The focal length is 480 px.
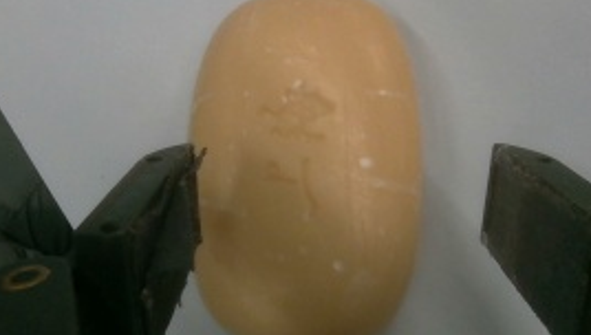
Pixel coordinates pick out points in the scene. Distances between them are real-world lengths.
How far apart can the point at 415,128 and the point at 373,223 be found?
2.6 cm

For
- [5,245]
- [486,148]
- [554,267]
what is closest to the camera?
[554,267]

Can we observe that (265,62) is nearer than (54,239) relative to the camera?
Yes

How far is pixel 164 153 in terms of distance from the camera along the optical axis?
93mm

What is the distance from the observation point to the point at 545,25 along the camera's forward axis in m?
0.132

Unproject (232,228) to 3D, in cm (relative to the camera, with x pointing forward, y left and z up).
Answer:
(11.1, 1.4, -1.4)

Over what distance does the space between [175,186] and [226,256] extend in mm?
36

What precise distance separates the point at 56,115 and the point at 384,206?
0.106 m

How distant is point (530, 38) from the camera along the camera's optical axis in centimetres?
13.2

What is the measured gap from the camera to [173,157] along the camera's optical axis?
0.090 meters

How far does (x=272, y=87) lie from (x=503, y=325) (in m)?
0.085

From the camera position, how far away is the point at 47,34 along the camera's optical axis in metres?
0.153

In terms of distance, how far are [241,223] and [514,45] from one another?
0.090 meters

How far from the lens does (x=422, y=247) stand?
13.0 centimetres

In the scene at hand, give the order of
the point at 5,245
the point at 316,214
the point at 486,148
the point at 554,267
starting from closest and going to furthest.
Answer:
1. the point at 554,267
2. the point at 316,214
3. the point at 486,148
4. the point at 5,245

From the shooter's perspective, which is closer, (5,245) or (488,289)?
(488,289)

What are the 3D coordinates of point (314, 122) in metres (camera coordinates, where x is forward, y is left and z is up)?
(0.112, -0.004, 0.011)

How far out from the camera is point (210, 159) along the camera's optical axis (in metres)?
0.108

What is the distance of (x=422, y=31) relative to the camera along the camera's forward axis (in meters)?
0.137

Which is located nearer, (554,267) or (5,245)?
(554,267)

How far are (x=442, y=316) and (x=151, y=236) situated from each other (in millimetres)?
87

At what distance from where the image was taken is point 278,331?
0.115 metres

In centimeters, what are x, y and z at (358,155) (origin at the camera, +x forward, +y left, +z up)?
(11.0, -1.4, 0.3)
